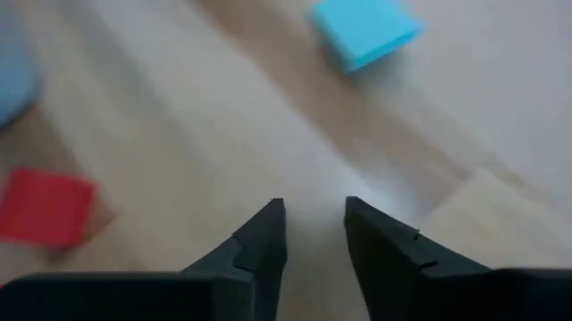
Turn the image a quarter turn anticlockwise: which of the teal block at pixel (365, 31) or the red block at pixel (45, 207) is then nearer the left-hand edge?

the teal block

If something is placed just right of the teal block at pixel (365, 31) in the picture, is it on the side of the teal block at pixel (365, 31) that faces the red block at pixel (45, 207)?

no

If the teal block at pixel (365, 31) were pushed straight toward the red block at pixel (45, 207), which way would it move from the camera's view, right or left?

left

